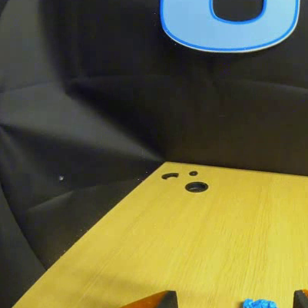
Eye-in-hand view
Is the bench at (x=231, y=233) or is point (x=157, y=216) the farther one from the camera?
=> point (x=157, y=216)
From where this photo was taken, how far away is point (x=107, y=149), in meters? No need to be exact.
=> approx. 0.68 metres
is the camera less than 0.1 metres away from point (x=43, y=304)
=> no
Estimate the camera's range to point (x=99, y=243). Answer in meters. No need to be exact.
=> approx. 0.38 metres
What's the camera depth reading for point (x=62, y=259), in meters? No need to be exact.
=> approx. 0.35 metres
